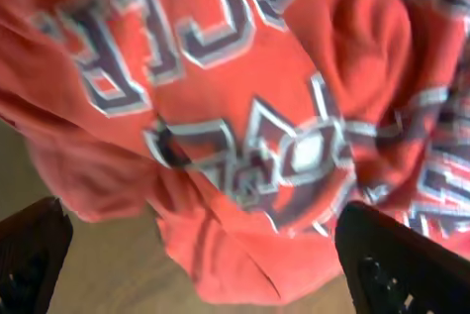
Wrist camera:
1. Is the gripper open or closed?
It is open.
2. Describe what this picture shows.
A blurry close-up shows crumpled red fabric with dark, white-outlined lettering on a brownish surface, with two dark gripper fingers at the lower corners.
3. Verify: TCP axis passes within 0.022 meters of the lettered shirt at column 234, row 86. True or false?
False.
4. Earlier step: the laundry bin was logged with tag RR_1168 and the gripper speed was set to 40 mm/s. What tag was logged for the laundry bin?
RR_1168
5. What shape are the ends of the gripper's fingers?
The ends of the fingers are rounded.
